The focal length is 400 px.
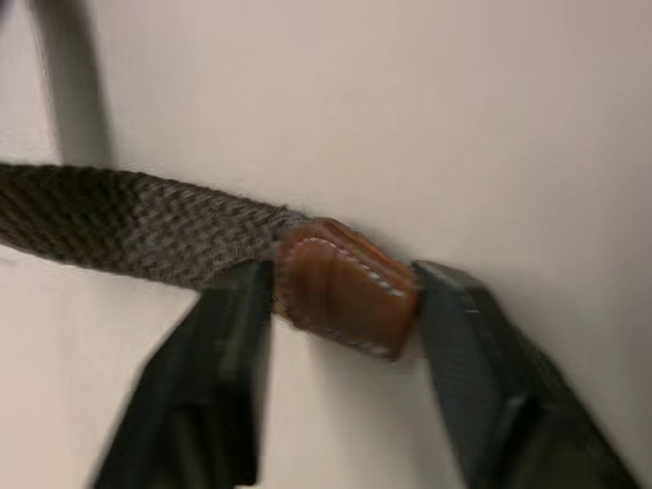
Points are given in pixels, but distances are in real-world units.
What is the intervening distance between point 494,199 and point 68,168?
0.394ft

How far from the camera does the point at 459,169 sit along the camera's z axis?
0.318ft

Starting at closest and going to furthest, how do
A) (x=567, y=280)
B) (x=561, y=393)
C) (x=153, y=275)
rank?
(x=561, y=393)
(x=567, y=280)
(x=153, y=275)

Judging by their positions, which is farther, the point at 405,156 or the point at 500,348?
the point at 405,156

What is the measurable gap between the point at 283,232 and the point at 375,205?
0.025 meters

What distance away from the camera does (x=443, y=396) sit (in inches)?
3.09

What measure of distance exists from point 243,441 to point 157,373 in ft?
0.056

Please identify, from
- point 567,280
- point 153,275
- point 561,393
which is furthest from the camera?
point 153,275

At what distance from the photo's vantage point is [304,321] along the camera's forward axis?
102mm

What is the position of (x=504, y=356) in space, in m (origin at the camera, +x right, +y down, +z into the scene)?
(0.029, 0.018, 0.063)

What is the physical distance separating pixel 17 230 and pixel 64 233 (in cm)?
1.5

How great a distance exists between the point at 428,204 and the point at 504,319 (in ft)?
0.131

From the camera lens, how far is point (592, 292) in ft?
0.280

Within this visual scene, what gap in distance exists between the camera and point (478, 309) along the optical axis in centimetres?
7.1

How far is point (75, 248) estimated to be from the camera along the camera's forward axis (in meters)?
0.119

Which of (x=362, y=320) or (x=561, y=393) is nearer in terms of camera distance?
(x=561, y=393)

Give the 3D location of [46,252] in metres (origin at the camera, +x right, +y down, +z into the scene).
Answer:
(-0.085, 0.003, 0.122)

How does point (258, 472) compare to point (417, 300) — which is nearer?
point (258, 472)

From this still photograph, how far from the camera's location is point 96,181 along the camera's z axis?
0.117 m

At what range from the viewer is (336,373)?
11.2cm

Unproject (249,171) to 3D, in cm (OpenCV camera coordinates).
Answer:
(-2.3, -2.2, 12.4)

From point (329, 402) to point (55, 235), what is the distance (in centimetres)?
9.4

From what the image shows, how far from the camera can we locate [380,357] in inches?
3.86
